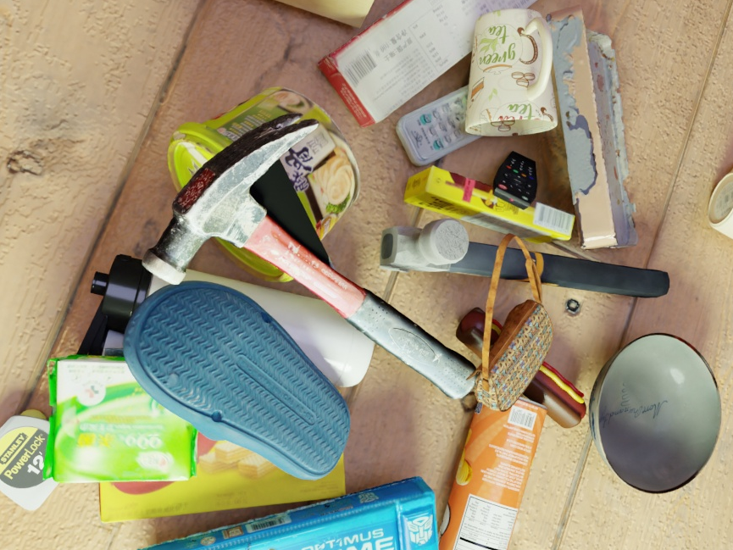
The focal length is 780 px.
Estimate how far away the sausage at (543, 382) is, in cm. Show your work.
Opposite edges: (463, 317), (582, 418)
True span parallel to the image plane ≈ 14.8 cm
Span in the image = sqrt((582 - 463)^2 + (418 - 317)^2) = 156 px
Depth = focal length * true span / span in the image = 780 * 14.8 / 156 = 74.0 cm
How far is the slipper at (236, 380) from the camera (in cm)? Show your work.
Opposite edges: (141, 304), (343, 451)
True span parallel to the image plane ≈ 18.9 cm
Span in the image = sqrt((343 - 141)^2 + (451 - 304)^2) = 250 px
Depth = focal length * true span / span in the image = 780 * 18.9 / 250 = 59.0 cm
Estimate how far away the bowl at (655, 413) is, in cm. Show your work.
Opposite edges: (655, 333), (655, 493)
True span parallel to the image plane ≈ 15.7 cm
Span in the image = 493 - 333 = 160 px
Depth = focal length * true span / span in the image = 780 * 15.7 / 160 = 76.5 cm
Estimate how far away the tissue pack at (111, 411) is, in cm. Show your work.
Opposite edges: (48, 431), (197, 431)
True span parallel to the image plane ≈ 11.2 cm
Span in the image = 197 - 48 = 149 px
Depth = focal length * true span / span in the image = 780 * 11.2 / 149 = 58.6 cm
